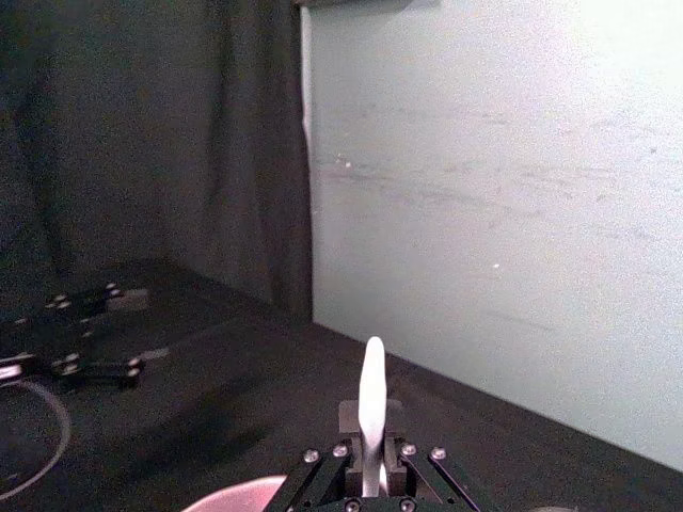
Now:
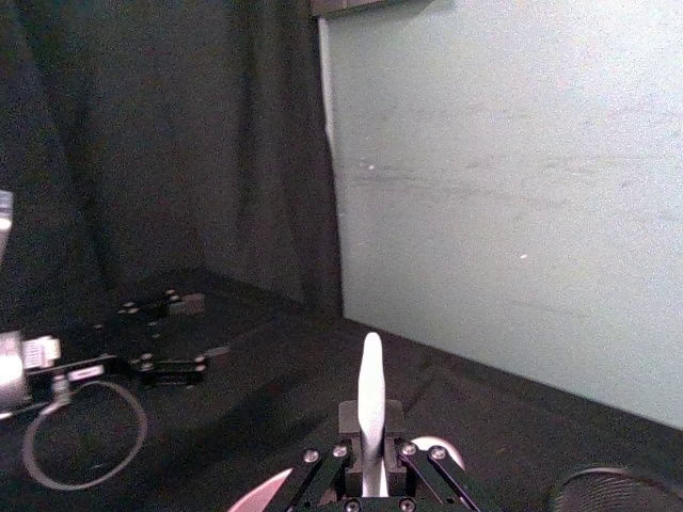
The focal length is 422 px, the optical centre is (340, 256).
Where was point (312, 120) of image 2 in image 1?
[288, 111]
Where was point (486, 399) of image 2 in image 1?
[445, 415]
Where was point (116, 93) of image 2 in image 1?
[76, 66]
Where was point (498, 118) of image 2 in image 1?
[479, 123]
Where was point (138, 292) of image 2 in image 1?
[90, 281]
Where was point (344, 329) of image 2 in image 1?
[308, 333]
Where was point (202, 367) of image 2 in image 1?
[135, 371]
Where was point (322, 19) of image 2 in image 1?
[305, 8]
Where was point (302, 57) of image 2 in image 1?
[282, 45]
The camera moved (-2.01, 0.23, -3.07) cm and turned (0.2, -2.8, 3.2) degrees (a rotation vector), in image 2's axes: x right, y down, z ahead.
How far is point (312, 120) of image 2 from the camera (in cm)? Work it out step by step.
In image 1: (288, 111)
Lens distortion: small
With the camera's turn undone = (288, 111) rotated by (-0.2, 2.8, -3.2) degrees = (301, 116)
Parallax in x = 301 - 312 = -11 px
Pixels from centre = 301 - 340 = -39 px
Depth = (focal length * move right - pixels from centre * move ahead) / parallax = (422 * (-2.01) - (-39) * (-3.07)) / (-11) = (-848.22 - 119.73) / (-11) = -967.95 / (-11) = 88.0 cm
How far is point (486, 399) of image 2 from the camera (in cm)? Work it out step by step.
In image 1: (445, 415)
Lens distortion: small
With the camera's turn undone = (445, 415) rotated by (-0.2, 2.8, -3.2) degrees = (476, 412)
Parallax in y = 412 - 399 = 13 px
Pixels from centre = 412 - 256 = 156 px
Depth = (focal length * move down - pixels from centre * move ahead) / parallax = (422 * 0.23 - 156 * (-3.07)) / 13 = (97.06 - (-478.92)) / 13 = 575.98 / 13 = 44.3 cm
